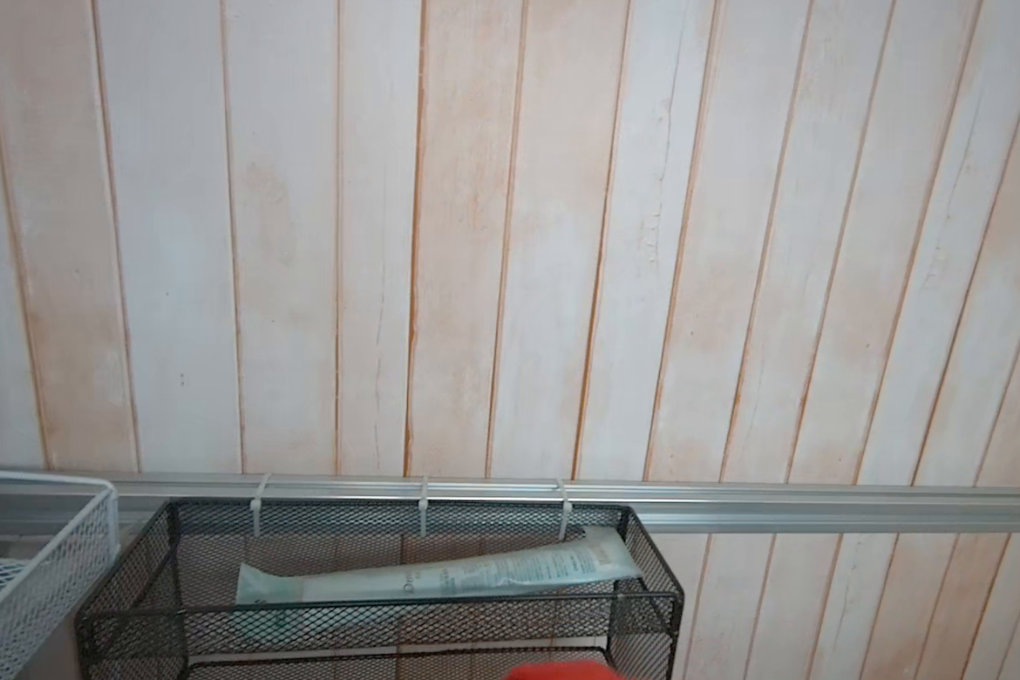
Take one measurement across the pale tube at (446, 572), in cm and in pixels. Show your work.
Actual size ≈ 25.2 cm
Edges: (236, 594), (631, 553)
Size in the image = √((631 − 236)² + (594 − 553)²) = 397 px
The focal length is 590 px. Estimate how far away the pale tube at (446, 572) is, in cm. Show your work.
Depth = focal length × actual size / size in the image = 590 × 25.2 / 397 = 37.5 cm
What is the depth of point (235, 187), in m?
0.39
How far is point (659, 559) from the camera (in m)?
0.40
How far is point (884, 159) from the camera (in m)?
0.47
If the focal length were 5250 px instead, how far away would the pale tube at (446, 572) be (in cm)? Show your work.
Depth = focal length × actual size / size in the image = 5250 × 25.2 / 397 = 333.2 cm
